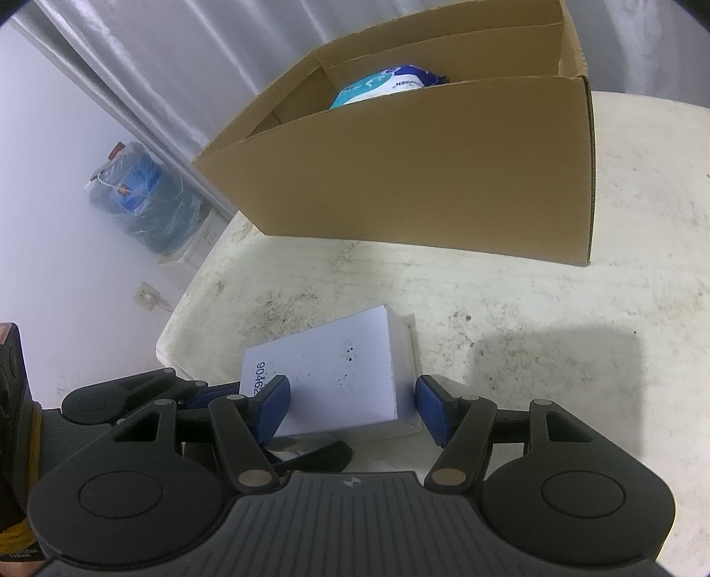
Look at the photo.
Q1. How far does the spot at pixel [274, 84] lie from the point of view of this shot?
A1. I'd say 28.2 centimetres.

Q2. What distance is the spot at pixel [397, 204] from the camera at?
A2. It's roughly 18.7 centimetres from the lens.

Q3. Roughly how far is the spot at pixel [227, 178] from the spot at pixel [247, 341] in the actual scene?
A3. About 13.4 centimetres, straight-line.

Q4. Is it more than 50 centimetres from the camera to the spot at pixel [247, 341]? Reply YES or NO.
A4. NO

